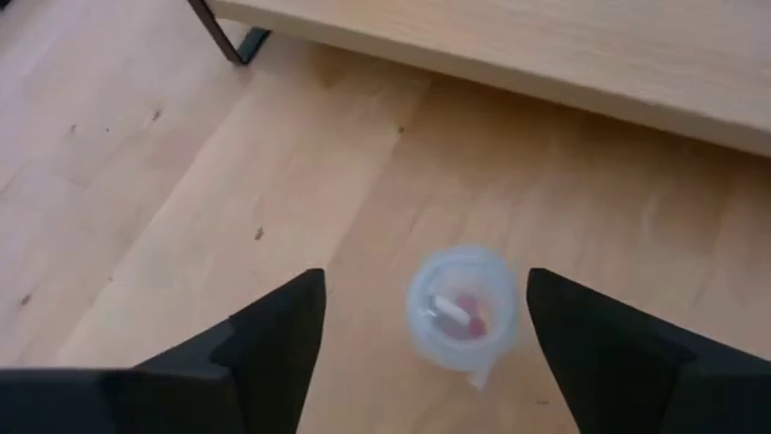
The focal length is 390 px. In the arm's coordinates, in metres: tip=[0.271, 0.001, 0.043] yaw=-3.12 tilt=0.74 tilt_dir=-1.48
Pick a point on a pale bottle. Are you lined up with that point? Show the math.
Pale bottle: pixel (461, 318)
Spot straight below the gripper: (422, 319)
Offset right in the image ≈ 0.016 m
Offset up in the image ≈ 0.000 m
Image right, in the arm's axes = (cos(yaw), sin(yaw)) = (cos(-3.12), sin(-3.12)) = (-1.000, -0.022)
Image up, in the arm's axes = (-sin(yaw), cos(yaw)) = (0.022, -1.000)
Move = offset right * image right + offset up * image up = 0.016 * (-1.000, -0.022) + 0.000 * (0.022, -1.000) = (-0.016, 0.000) m
New position = tip + move = (0.271, 0.001) + (-0.016, 0.000) = (0.255, 0.001) m
Distance to move = sqrt((-0.016)^2 + 0.000^2) = 0.016 m
Lined up (within 0.02 m)? 0.016 < 0.02, so yes
